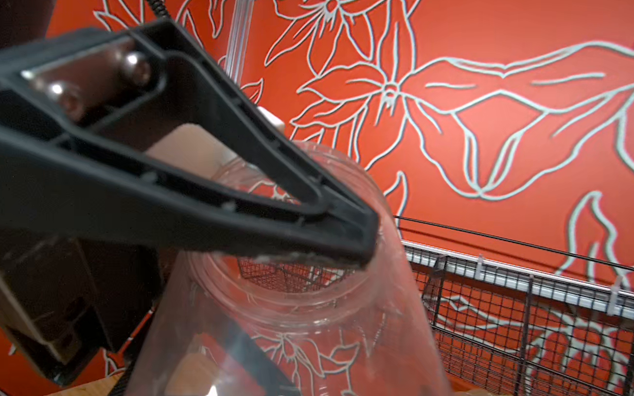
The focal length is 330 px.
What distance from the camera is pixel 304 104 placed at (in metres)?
0.760

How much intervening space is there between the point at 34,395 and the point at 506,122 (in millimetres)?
977

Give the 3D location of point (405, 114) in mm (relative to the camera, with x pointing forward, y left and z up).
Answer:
(628, -157, 141)

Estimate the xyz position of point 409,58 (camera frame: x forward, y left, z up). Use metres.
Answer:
(0.635, -0.165, 0.237)

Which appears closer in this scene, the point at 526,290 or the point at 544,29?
the point at 526,290

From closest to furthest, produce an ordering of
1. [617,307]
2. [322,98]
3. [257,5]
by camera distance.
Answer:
1. [617,307]
2. [322,98]
3. [257,5]

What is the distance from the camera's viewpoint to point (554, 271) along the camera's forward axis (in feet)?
1.605

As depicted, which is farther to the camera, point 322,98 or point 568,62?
point 322,98

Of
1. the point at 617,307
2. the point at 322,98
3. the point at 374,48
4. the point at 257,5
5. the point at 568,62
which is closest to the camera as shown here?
the point at 617,307

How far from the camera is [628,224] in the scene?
0.458 m

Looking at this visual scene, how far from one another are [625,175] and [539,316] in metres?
0.201

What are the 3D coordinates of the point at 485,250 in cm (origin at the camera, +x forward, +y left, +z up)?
(53.6, -25.8, -7.8)

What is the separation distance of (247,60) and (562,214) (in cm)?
74.9

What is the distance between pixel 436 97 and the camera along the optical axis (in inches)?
23.66

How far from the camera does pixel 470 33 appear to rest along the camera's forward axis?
23.00 inches

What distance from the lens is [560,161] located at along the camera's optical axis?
1.643ft

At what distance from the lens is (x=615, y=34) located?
0.488 meters

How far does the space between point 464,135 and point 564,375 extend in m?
0.349

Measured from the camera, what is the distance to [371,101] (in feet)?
2.189

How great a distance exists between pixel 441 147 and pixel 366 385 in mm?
571

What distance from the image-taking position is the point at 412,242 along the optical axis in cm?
59.5

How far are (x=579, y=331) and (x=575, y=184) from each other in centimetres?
18.6

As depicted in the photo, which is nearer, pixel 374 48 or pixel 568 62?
pixel 568 62
